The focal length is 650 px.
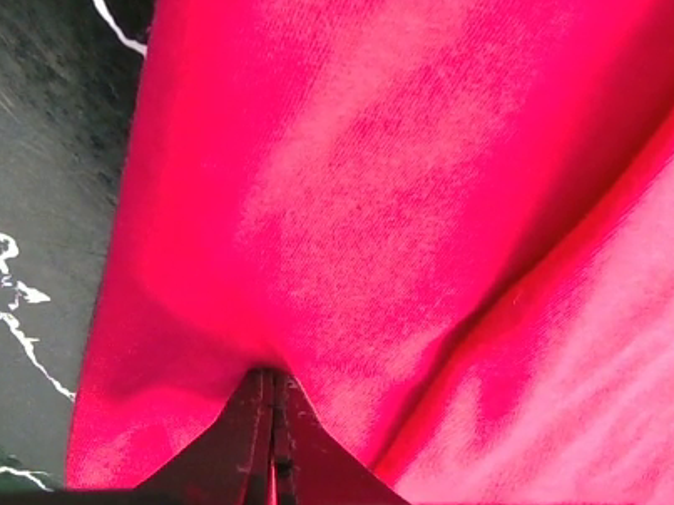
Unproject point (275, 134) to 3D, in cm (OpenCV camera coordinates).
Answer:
(-1.0, -1.9, 11.0)

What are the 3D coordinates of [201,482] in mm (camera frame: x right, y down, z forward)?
(-17, 30, 81)

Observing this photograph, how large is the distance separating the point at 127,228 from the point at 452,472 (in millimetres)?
102

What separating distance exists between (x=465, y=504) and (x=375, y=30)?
0.417 ft

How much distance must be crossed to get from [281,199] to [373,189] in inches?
0.67

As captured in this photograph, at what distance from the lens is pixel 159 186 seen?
112 millimetres

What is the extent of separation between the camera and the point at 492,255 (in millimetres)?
134

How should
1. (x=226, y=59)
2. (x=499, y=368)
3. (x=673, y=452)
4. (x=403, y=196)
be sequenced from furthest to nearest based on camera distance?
(x=673, y=452)
(x=499, y=368)
(x=403, y=196)
(x=226, y=59)

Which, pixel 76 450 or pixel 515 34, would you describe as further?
pixel 76 450

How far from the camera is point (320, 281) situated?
0.129 m

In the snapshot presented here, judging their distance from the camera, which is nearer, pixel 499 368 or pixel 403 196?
pixel 403 196

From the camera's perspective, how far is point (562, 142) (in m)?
0.122

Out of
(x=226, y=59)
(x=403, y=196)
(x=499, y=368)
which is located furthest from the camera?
(x=499, y=368)

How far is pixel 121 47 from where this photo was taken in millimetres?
102

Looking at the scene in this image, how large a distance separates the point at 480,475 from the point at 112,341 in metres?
0.099

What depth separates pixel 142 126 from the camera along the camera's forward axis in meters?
0.107

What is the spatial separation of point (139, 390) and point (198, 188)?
0.053m

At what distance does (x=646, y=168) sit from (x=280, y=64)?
70 mm

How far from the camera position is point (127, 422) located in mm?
144

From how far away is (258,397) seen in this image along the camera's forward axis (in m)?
0.122

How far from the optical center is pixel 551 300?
13.6 cm

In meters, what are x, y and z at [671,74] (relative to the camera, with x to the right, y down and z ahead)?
(0.056, -0.030, 0.117)

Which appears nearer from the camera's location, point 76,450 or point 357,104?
point 357,104
